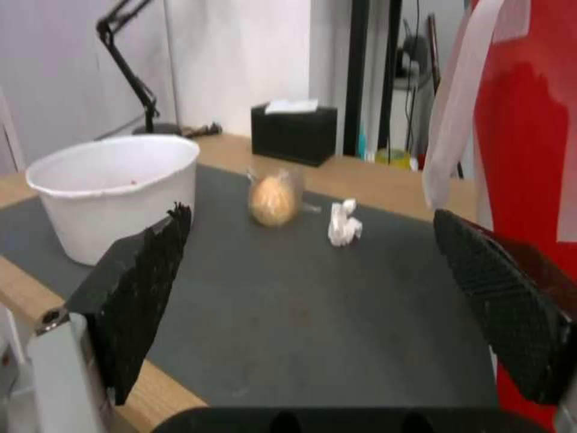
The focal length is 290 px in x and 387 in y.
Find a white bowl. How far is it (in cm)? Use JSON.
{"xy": [95, 193], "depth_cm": 33.8}
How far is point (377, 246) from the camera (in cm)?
44.9
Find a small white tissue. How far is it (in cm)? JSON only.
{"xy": [345, 227], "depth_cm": 44.5}
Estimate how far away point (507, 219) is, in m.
0.18
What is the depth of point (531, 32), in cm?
15.7
